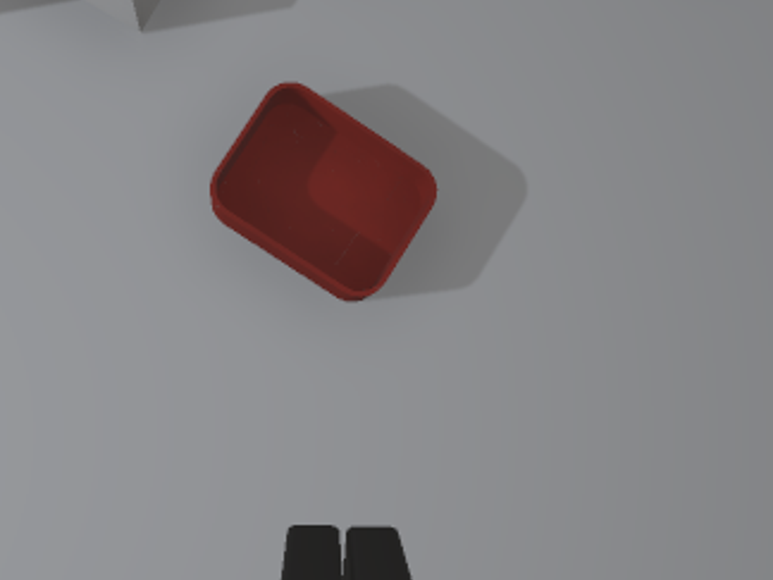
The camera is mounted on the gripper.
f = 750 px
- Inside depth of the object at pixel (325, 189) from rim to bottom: 2.1cm
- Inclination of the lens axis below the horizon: 76°
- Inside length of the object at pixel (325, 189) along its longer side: 9.3cm
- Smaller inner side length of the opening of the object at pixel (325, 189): 7.0cm
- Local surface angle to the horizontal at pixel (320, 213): 0°
